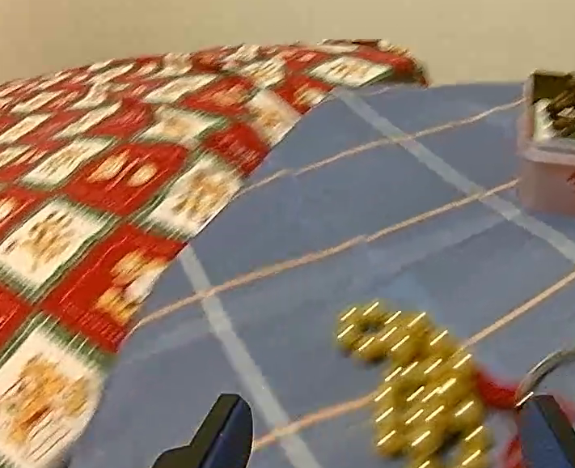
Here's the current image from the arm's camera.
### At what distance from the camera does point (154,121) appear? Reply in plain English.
The distance between the lens and point (154,121) is 18.7 in.

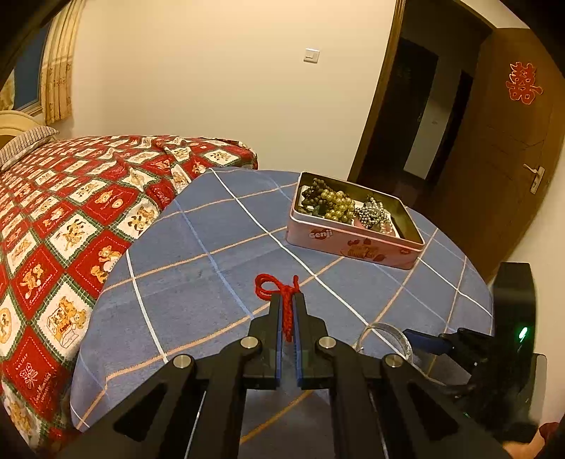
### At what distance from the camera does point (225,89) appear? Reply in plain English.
The distance between the lens and point (225,89) is 45.6 in.

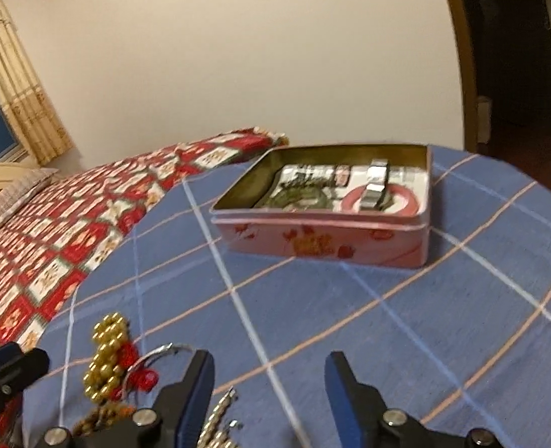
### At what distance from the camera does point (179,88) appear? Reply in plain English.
The distance between the lens and point (179,88) is 66.5 in.

